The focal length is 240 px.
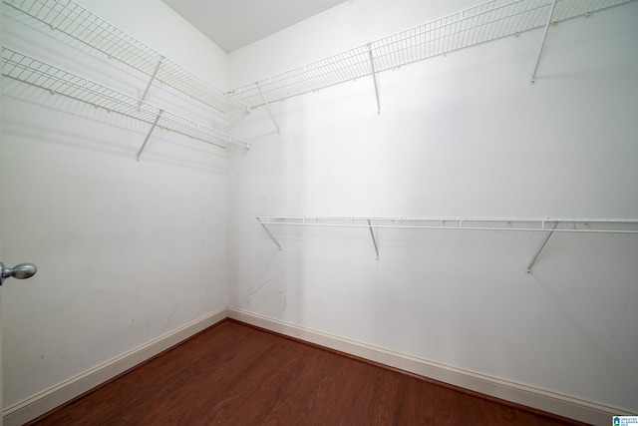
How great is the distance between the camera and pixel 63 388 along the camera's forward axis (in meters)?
1.27

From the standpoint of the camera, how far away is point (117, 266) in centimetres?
150

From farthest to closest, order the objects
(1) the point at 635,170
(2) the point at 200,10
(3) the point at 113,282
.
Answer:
(2) the point at 200,10, (3) the point at 113,282, (1) the point at 635,170

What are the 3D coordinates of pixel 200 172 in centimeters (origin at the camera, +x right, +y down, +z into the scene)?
(-101, -35, 202)

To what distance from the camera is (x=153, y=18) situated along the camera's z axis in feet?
5.49

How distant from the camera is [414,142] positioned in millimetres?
1508

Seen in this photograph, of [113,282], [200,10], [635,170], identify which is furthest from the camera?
[200,10]

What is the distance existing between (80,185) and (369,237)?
1.77 metres

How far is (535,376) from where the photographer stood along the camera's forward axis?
126 cm

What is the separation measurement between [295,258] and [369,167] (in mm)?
917

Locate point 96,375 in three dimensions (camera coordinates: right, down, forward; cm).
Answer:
(-131, 96, 139)

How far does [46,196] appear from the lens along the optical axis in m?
1.23

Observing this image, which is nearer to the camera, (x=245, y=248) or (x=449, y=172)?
(x=449, y=172)

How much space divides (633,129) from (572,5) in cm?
68

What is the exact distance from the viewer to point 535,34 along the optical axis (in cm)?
126

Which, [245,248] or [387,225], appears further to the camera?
[245,248]

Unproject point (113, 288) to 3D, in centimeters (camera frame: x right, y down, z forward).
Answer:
(-129, 47, 148)

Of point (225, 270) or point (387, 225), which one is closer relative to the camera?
point (387, 225)

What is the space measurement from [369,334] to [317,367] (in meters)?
0.41

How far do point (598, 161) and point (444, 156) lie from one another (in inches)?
26.8

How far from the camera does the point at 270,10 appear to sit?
5.93ft

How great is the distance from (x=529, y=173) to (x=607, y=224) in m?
0.41

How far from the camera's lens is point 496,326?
4.36 ft
